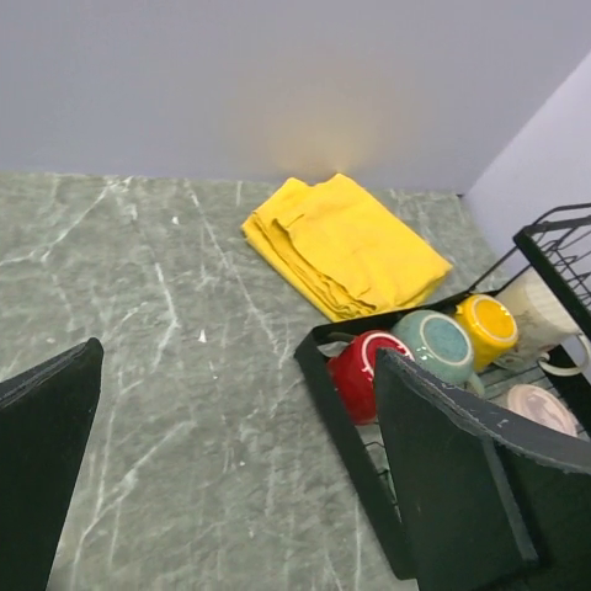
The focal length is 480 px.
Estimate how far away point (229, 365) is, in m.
0.60
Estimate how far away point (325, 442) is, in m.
0.58
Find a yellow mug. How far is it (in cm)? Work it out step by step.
Location: (488, 323)
Edge pixels: (474, 294), (499, 356)
Apparent size = √((499 − 474)² + (356 − 294)²) = 67 px
Physical size ≈ 8.6 cm
Depth = focal length × physical size / apparent size = 480 × 8.6 / 67 = 61.6 cm
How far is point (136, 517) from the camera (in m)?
0.47
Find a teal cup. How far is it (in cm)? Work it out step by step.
Location: (442, 347)
Edge pixels: (410, 313), (483, 395)
Apparent size = √((483 − 410)² + (395 − 313)²) = 110 px
Physical size ≈ 13.7 cm
Depth = focal length × physical size / apparent size = 480 × 13.7 / 110 = 59.8 cm
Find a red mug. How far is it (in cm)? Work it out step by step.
Location: (351, 369)
Edge pixels: (344, 403), (388, 332)
Apparent size = √((388 − 344)² + (403 − 332)²) = 84 px
Physical size ≈ 9.6 cm
Depth = focal length × physical size / apparent size = 480 × 9.6 / 84 = 54.9 cm
